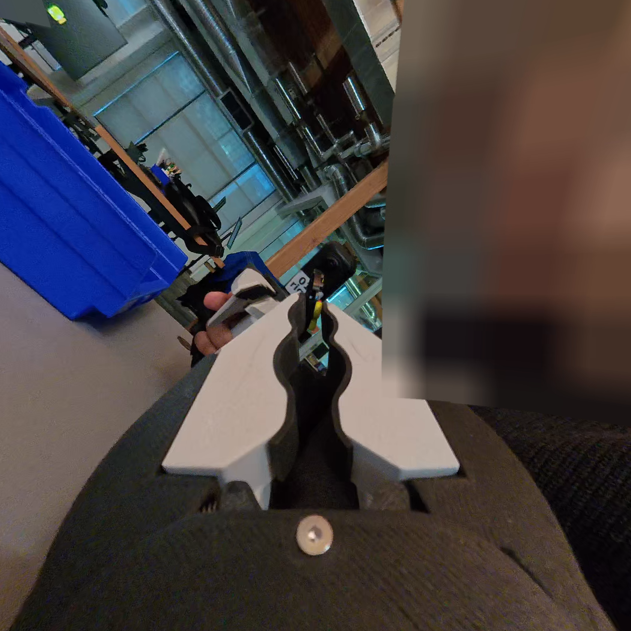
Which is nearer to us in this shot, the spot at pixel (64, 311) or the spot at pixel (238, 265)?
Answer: The spot at pixel (64, 311).
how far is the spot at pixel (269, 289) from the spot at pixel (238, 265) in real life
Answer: 2.42 m.
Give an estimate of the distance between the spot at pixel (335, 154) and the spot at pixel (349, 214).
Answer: 1.58 m.
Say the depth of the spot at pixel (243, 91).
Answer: 4.74 m.
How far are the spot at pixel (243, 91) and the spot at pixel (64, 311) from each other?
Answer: 5.64 m.
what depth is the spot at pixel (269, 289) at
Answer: 0.26 m.
